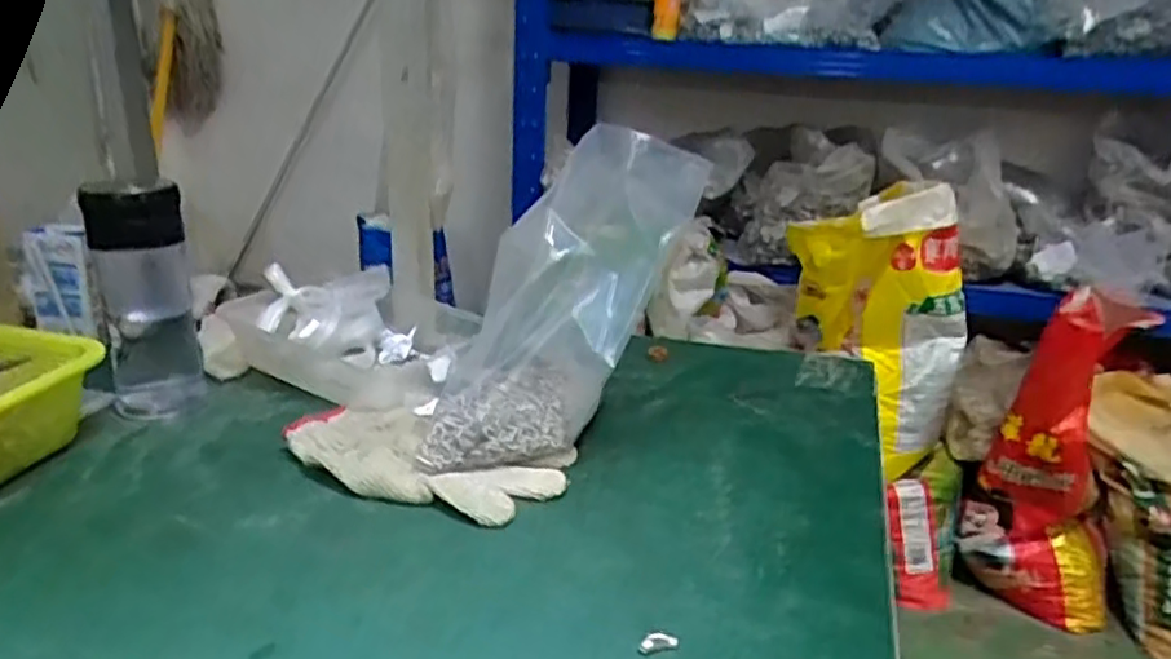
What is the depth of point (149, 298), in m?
0.62
